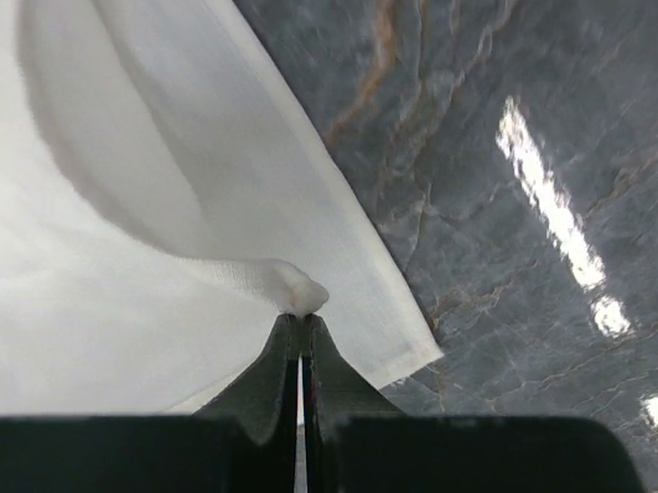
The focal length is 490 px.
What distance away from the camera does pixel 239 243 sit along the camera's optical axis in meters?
0.222

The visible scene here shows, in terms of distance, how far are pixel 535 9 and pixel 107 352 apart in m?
0.257

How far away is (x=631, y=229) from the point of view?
18.1 cm

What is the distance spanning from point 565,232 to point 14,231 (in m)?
0.266

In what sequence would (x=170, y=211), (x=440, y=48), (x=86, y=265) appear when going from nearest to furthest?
1. (x=440, y=48)
2. (x=170, y=211)
3. (x=86, y=265)

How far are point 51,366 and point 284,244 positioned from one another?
174 mm

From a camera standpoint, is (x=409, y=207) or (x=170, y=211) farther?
(x=170, y=211)

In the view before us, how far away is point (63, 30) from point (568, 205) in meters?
0.219

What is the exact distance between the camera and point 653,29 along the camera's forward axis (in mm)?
159

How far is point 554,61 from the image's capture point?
16.9 centimetres

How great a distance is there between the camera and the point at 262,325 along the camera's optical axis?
0.233 metres

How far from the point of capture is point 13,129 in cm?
23.0

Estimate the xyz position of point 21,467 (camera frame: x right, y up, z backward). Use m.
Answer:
(-0.021, -0.015, -0.031)

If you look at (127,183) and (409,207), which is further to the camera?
(127,183)

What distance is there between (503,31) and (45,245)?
0.236 meters

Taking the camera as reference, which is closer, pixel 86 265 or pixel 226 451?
pixel 226 451

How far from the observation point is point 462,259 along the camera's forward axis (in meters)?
0.200

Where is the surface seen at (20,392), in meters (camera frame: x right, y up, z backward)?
(-0.196, -0.092, -0.295)

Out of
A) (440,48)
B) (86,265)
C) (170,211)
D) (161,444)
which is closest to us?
(161,444)

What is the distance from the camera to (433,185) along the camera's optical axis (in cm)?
19.3

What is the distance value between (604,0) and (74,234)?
24.4 cm

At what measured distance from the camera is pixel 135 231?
9.12 inches

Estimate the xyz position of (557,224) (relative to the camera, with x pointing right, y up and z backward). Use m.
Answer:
(0.086, 0.008, -0.187)
